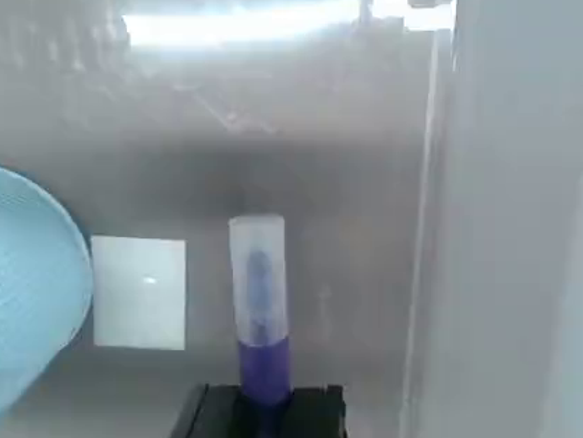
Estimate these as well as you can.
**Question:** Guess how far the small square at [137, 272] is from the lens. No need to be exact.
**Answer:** 21 centimeters

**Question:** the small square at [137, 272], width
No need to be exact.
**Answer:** 3 centimeters

